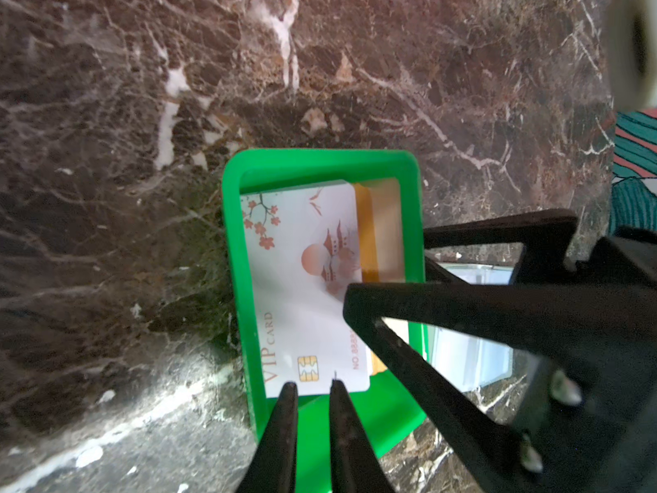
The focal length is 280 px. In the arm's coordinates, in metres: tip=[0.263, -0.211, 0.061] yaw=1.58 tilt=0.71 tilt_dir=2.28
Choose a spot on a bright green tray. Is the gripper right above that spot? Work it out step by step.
Bright green tray: pixel (233, 256)
Where the gripper would land: (272, 365)
Offset right in the image ≈ -0.021 m
Offset up in the image ≈ 0.045 m
Image right, in the arm's axes = (cos(yaw), sin(yaw)) = (cos(1.58), sin(1.58)) = (-0.009, 1.000)
Image up, in the arm's axes = (-sin(yaw), cos(yaw)) = (-1.000, -0.009)
Move = offset right * image right + offset up * image up = -0.021 * (-0.009, 1.000) + 0.045 * (-1.000, -0.009) = (-0.045, -0.021) m
Target = tip + move = (0.263, -0.211) + (-0.045, -0.021) = (0.218, -0.232) m
Distance to move = sqrt((-0.045)^2 + (-0.021)^2) = 0.050 m
Lined up (within 0.02 m)? 0.050 >= 0.02, so no
